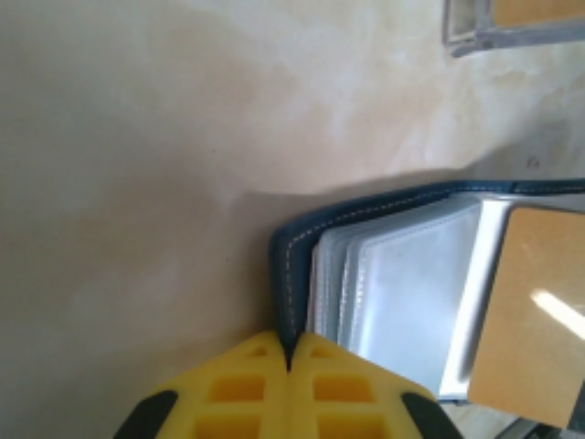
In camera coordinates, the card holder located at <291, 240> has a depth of 0.083 m.
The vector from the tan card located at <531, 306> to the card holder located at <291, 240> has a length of 0.097 m.
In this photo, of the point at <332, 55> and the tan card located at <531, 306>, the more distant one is the tan card located at <531, 306>.
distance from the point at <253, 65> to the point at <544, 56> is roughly 0.123 m
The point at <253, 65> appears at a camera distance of 0.071 m.
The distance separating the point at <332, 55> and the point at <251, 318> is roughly 0.066 m.
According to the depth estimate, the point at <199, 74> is 0.066 m from the camera.
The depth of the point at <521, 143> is 0.145 m.
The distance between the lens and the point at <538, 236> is 0.115 m.
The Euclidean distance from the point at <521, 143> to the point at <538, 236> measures 0.049 m.
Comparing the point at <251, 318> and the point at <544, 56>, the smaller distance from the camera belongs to the point at <251, 318>.
